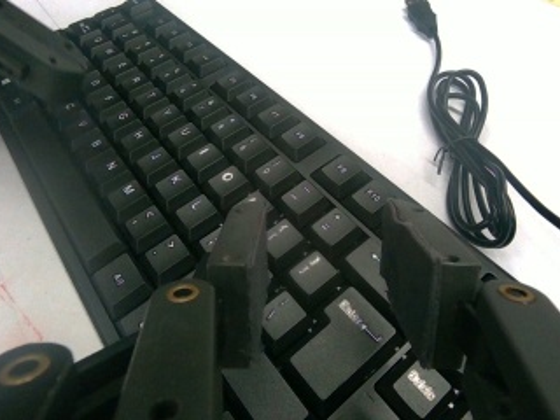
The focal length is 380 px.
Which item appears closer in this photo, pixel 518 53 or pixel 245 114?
pixel 245 114

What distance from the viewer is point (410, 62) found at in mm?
245

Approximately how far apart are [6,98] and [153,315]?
0.718 feet

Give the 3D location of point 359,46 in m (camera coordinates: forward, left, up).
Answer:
(0.257, -0.054, 0.112)

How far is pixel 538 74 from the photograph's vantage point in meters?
0.231

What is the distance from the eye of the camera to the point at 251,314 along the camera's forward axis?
0.248 feet

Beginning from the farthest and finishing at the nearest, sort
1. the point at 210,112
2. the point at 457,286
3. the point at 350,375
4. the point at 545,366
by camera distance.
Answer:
the point at 210,112
the point at 350,375
the point at 457,286
the point at 545,366

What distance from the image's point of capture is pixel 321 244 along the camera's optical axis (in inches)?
5.77

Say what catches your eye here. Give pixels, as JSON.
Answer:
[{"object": "coiled cable", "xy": [468, 158]}]

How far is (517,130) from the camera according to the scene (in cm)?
20.4

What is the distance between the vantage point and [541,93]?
22.0 cm

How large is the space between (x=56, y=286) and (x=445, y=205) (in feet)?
0.588

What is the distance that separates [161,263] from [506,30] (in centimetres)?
27.6

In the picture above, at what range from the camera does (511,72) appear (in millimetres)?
233

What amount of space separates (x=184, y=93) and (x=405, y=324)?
0.167 metres

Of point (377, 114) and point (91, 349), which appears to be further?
point (377, 114)

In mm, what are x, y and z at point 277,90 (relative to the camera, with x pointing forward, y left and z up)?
(234, 1, 74)

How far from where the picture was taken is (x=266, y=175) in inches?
6.52
